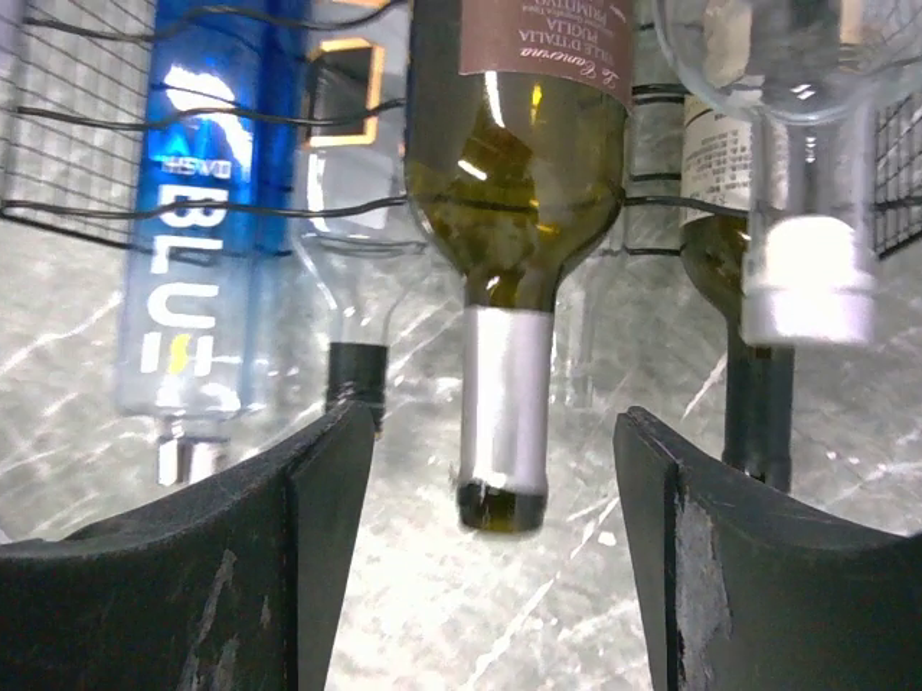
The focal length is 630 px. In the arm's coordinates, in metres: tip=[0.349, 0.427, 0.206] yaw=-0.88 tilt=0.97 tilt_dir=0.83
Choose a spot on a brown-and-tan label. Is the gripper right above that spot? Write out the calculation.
Brown-and-tan label: at (562, 39)
Going straight down, the gripper lands at: (525, 416)
Gap right in the picture ≈ 0.016 m
Gap up in the picture ≈ 0.105 m
Picture right, in the arm's axes = (cos(yaw), sin(yaw)) = (cos(-0.88), sin(-0.88)) = (0.637, -0.771)
Picture up, in the arm's axes = (-sin(yaw), cos(yaw)) = (0.771, 0.637)
Move = gap right · picture right + gap up · picture up = 0.016 · (0.637, -0.771) + 0.105 · (0.771, 0.637) = (0.091, 0.055) m
New position = tip + move = (0.349, 0.427) + (0.091, 0.055) = (0.440, 0.482) m
Length of the move = √(0.091² + 0.055²) = 0.106 m
Lined up (within 0.02 m)? 0.106 ≥ 0.02, so no
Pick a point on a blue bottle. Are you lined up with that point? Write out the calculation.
Blue bottle: at (206, 252)
Going straight down, the gripper lands at: (525, 416)
Gap right in the picture ≈ -0.173 m
Gap up in the picture ≈ 0.077 m
Picture right, in the arm's axes = (cos(yaw), sin(yaw)) = (cos(-0.88), sin(-0.88)) = (0.637, -0.771)
Picture up, in the arm's axes = (-sin(yaw), cos(yaw)) = (0.771, 0.637)
Move = gap right · picture right + gap up · picture up = -0.173 · (0.637, -0.771) + 0.077 · (0.771, 0.637) = (-0.051, 0.182) m
New position = tip + move = (0.349, 0.427) + (-0.051, 0.182) = (0.298, 0.609) m
Length of the move = √((-0.051)² + 0.182²) = 0.189 m
Lined up (within 0.02 m)? 0.189 ≥ 0.02, so no
